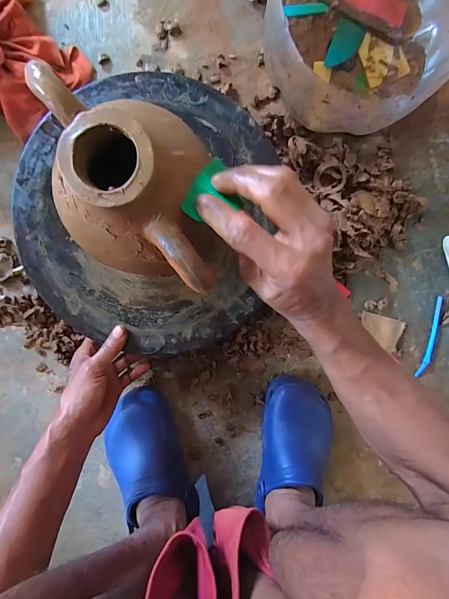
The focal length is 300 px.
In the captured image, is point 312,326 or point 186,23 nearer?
point 312,326

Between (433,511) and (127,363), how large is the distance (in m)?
0.389

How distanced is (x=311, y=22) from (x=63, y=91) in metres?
0.400

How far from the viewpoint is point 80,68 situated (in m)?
0.434

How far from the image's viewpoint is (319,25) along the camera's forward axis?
425 mm

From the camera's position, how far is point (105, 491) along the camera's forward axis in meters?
0.509

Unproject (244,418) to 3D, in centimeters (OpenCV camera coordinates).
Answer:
(3.4, 20.1, 50.7)

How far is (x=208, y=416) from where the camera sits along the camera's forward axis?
19.80 inches

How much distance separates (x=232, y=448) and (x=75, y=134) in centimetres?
49.2

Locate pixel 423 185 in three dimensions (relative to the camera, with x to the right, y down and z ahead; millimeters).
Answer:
(321, -184, 483)

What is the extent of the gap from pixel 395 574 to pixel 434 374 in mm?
478

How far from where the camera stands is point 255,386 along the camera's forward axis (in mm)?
501

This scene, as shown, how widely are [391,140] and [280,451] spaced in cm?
50.5

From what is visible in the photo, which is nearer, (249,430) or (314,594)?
(314,594)

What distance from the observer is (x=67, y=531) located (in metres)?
0.502

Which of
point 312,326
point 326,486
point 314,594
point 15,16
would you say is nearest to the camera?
point 314,594

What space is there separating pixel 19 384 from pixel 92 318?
21.5cm

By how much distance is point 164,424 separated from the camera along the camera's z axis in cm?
46.2

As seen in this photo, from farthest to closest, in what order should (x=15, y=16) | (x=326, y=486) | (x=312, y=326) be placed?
(x=326, y=486), (x=15, y=16), (x=312, y=326)

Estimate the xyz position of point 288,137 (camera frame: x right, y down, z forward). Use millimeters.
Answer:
(98, -246, 456)

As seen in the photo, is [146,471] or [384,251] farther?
[384,251]

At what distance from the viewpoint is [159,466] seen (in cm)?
43.9

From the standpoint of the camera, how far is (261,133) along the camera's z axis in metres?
0.374
